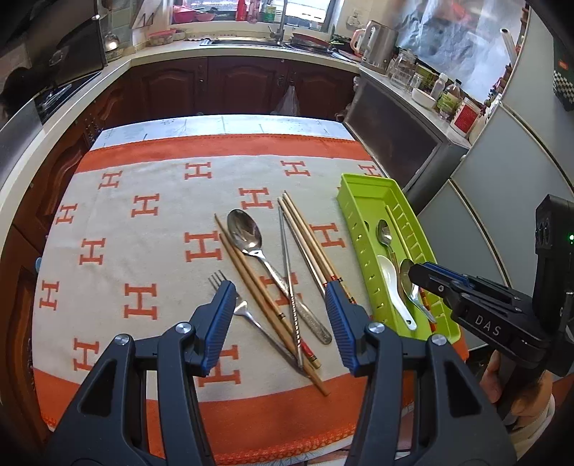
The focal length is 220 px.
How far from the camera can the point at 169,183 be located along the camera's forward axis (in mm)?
325

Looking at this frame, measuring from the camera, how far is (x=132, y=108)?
72.1cm

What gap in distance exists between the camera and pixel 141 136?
1.296 ft

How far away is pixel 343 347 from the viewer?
80mm

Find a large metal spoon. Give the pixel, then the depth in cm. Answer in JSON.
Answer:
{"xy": [245, 229], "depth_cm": 28.1}

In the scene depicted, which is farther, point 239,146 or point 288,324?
point 239,146

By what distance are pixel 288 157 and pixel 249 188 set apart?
0.116 meters

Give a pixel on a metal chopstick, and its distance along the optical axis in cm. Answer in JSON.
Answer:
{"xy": [287, 258], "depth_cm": 28.3}

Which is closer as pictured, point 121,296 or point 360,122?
point 121,296

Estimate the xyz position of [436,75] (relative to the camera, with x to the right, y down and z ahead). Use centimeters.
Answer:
(74.5, -71.9, 67.4)

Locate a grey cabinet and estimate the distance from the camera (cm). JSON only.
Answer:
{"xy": [402, 133], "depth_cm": 72.0}

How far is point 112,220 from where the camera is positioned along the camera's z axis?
264 mm

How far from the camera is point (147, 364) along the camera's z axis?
0.061m

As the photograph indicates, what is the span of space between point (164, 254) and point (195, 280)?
56 millimetres

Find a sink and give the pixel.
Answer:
(257, 41)

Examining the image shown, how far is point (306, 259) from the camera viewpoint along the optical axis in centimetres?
28.8

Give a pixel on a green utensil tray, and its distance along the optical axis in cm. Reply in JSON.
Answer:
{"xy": [353, 181], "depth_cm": 35.5}

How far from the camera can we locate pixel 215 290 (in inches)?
9.61

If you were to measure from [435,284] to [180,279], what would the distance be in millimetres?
265

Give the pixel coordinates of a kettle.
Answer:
[380, 43]

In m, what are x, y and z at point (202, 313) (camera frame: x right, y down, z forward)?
(-0.035, 0.039, 0.088)

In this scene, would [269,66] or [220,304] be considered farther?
[269,66]

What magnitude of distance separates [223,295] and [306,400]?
184mm
